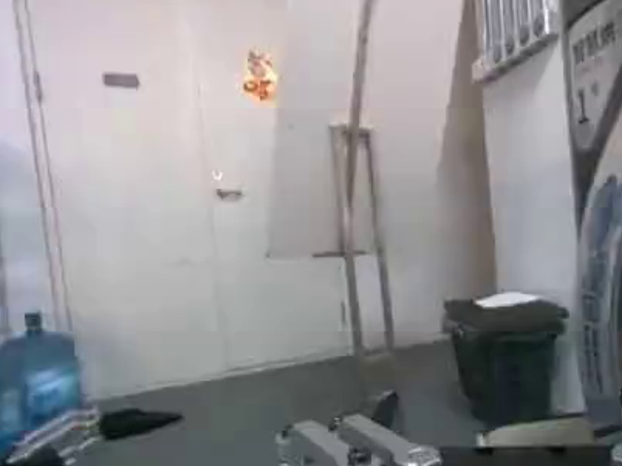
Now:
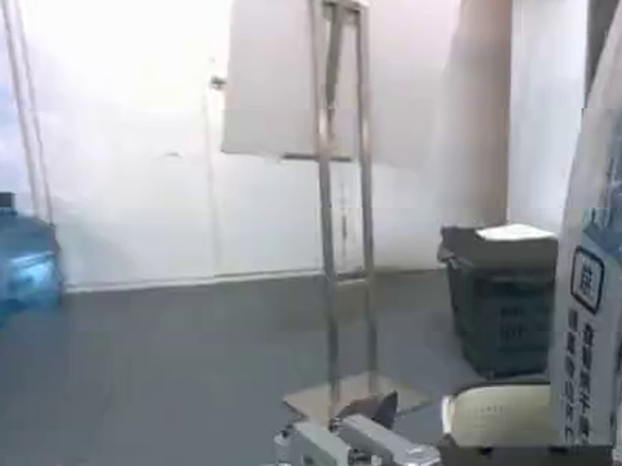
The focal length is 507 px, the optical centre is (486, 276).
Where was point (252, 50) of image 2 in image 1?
[289, 174]
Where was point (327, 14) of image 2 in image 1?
[345, 140]
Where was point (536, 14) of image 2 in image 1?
[505, 118]
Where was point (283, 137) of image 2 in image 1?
[315, 239]
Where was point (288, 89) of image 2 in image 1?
[317, 201]
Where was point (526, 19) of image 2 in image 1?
[498, 121]
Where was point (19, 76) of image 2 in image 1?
[47, 207]
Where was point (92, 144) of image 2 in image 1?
[110, 260]
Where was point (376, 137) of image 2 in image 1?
[386, 230]
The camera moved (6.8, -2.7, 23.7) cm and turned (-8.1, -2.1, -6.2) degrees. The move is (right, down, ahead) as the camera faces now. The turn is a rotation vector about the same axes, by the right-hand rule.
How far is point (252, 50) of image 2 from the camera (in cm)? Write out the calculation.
In image 1: (289, 174)
Lens distortion: small
Without the rotation = (289, 174) rotated by (8.1, 2.1, 6.2) degrees = (319, 78)
Parallax in x = 319 - 252 = 67 px
Pixels from centre = 319 - 486 = -167 px
Depth = (focal length * move right - pixels from centre * move ahead) / parallax = (507 * 6.8 - (-167) * 23.7) / 67 = (3447.6 - (-3957.9)) / 67 = 7405.5 / 67 = 110.5 cm
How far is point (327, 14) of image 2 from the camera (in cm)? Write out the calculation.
In image 1: (345, 140)
Lens distortion: small
Without the rotation = (345, 140) rotated by (8.1, 2.1, 6.2) degrees = (378, 47)
Parallax in x = 378 - 327 = 51 px
Pixels from centre = 378 - 486 = -108 px
Depth = (focal length * move right - pixels from centre * move ahead) / parallax = (507 * 6.8 - (-108) * 23.7) / 51 = (3447.6 - (-2559.6)) / 51 = 6007.2 / 51 = 117.8 cm
